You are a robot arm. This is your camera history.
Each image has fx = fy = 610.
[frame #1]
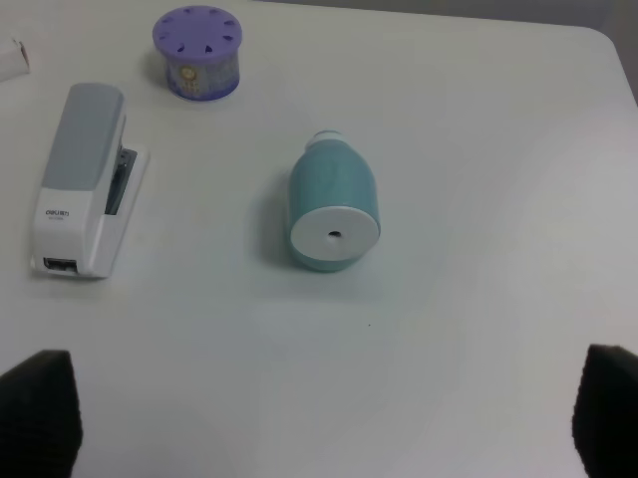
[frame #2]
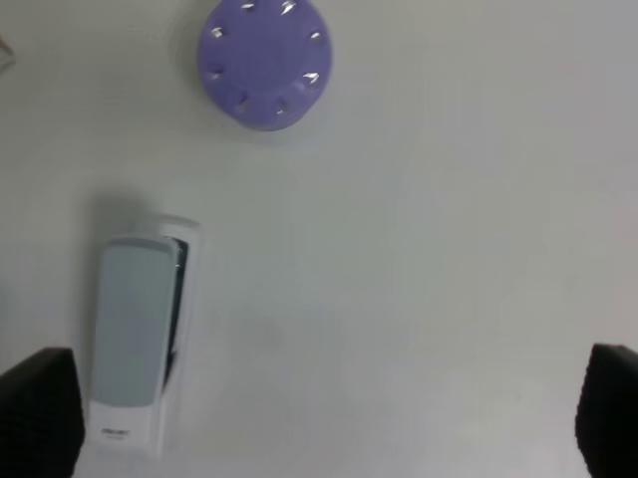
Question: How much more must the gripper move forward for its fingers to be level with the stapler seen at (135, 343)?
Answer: In the gripper's forward direction, the gap from the tips to the stapler seen at (135, 343) measures 17.9cm.

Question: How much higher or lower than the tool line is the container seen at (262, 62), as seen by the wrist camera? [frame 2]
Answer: In the gripper's frame, the container seen at (262, 62) sits relative to its pointing line, up or down, at 3.4cm up.

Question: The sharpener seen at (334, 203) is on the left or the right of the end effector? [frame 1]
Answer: Aligning the TCP with the sharpener seen at (334, 203) requires a shift to the right.

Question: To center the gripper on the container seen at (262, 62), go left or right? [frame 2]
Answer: Horizontally, the container seen at (262, 62) is offset from the gripper to the left.

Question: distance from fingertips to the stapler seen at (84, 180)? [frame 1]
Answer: The distance separating the stapler seen at (84, 180) from the fingertips is 33.9cm.

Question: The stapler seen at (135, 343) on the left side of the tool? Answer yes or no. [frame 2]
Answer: Yes.

